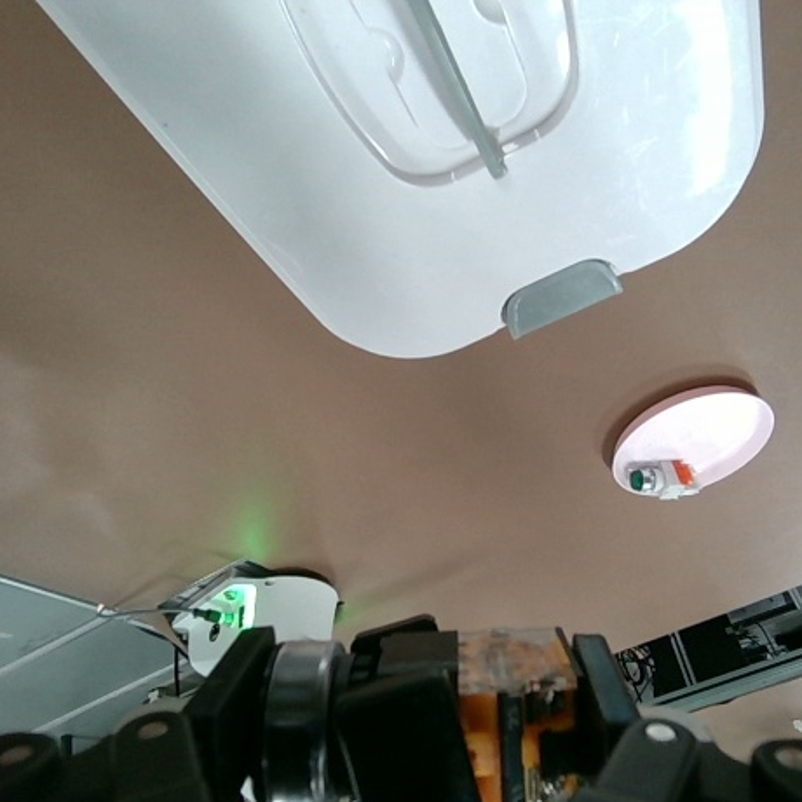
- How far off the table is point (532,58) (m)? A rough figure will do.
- 0.15m
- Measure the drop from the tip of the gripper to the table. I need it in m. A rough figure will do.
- 0.37m
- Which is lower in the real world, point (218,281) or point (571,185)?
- point (218,281)
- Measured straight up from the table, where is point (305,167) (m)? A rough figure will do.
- 0.15m
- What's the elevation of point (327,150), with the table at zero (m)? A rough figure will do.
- 0.15m
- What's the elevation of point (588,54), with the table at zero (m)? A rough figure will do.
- 0.15m
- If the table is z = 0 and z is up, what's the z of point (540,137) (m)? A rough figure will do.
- 0.16m
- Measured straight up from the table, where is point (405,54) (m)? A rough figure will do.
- 0.15m
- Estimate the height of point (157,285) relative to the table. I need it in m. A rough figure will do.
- 0.00m
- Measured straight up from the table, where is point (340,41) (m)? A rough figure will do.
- 0.15m
